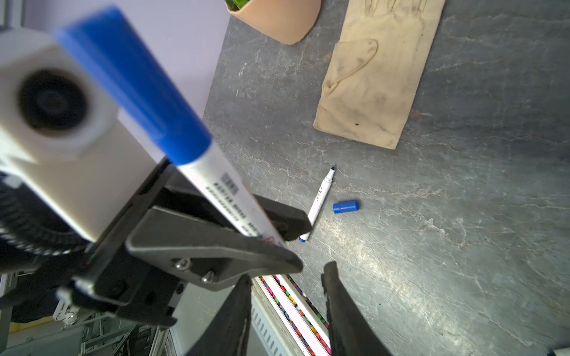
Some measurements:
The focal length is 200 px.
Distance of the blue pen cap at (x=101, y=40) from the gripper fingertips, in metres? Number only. 0.100
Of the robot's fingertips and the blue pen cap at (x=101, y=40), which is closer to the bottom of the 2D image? the robot's fingertips
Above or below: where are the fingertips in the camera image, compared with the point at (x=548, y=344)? above
